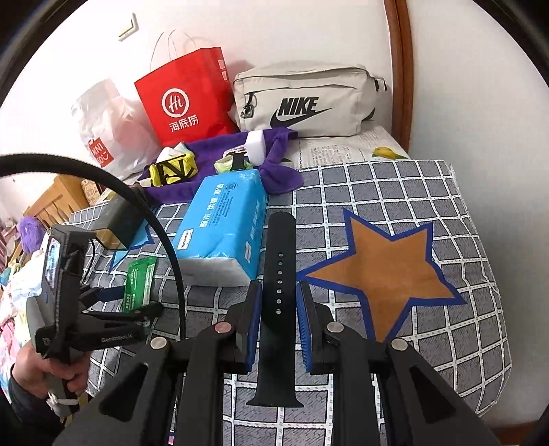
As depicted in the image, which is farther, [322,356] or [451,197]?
[451,197]

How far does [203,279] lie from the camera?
22.4cm

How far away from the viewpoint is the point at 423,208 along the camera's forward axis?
0.26m

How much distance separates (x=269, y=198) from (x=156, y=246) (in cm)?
19.8

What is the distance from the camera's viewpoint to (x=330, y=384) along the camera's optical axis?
14.5 centimetres

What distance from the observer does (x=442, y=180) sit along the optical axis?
266mm

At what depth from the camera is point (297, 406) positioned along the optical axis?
0.09 metres

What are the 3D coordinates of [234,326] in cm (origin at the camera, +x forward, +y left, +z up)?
(8.1, 1.9, -3.9)

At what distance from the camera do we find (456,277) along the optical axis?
0.18 meters

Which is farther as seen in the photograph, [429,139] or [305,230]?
[429,139]

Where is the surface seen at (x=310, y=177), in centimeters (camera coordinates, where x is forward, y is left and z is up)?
(33.4, -5.0, 9.1)

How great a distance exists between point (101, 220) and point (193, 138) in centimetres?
33.3

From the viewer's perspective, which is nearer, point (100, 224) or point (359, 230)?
point (359, 230)

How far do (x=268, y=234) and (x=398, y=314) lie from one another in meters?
0.15

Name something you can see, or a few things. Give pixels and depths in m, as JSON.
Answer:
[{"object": "bed", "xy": [412, 192], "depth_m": 0.273}, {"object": "black strap", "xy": [280, 274], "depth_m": 0.130}]

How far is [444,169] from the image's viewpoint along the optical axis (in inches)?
10.65

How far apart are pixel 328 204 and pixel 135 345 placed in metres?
0.33

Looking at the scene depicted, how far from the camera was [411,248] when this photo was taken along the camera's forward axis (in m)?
0.22
